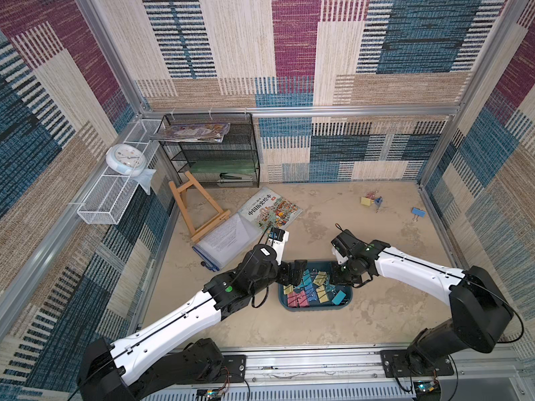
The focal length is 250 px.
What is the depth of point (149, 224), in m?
1.008
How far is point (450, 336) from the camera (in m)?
0.527
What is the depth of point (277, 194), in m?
1.167
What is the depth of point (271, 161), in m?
1.163
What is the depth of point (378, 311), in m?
0.857
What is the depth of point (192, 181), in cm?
95.0
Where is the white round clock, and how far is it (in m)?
(132, 160), 0.772 m
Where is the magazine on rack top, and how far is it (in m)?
(215, 132), 0.885 m
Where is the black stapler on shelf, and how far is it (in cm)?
(224, 175), 112.4 cm
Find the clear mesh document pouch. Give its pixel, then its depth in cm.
(220, 249), 100.5 cm
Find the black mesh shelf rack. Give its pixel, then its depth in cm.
(231, 162), 110.5 cm
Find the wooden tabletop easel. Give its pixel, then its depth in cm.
(196, 236), 99.2 cm
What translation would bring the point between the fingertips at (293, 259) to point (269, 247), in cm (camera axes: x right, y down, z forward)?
-5.7, -6.2, -16.8
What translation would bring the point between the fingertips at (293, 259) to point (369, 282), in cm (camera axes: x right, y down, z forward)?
21.0, 4.9, -6.3
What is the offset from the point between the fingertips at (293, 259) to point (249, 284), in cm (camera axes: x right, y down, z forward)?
-9.7, 1.3, -20.7
